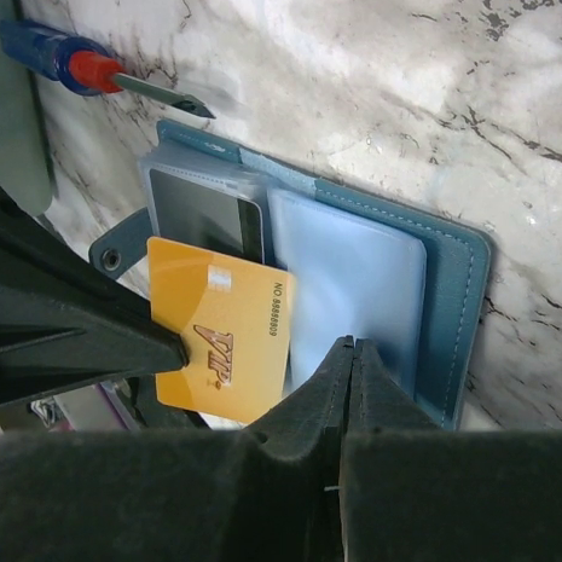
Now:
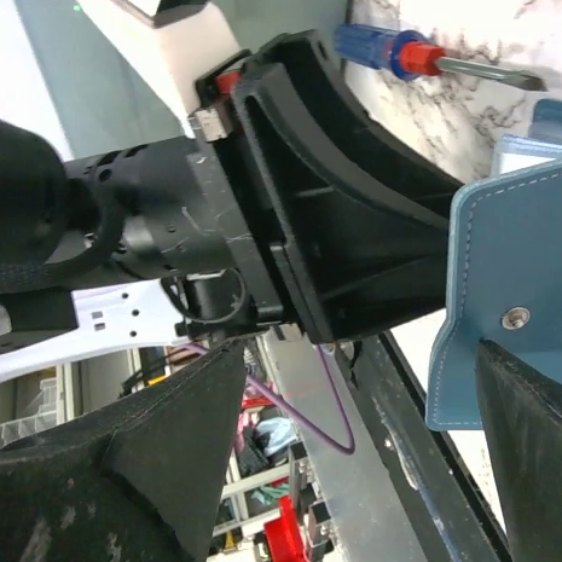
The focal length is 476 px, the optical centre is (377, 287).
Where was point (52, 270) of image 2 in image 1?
out of view
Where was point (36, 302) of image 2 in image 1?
out of view
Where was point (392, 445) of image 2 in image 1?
hidden
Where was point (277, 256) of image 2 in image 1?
out of view
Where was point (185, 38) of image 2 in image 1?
out of view
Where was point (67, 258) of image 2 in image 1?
out of view
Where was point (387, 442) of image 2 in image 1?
hidden
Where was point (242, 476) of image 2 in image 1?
hidden
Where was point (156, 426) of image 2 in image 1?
on the gripper
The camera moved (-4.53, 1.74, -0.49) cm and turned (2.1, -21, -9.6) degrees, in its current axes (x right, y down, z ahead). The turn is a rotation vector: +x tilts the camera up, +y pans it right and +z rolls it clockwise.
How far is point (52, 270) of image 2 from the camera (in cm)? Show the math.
Match in image 1: out of view, so can't triangulate
Estimated depth ≈ 18.5 cm
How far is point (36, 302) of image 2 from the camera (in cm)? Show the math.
Match in image 1: out of view, so can't triangulate
Estimated depth ≈ 20.8 cm
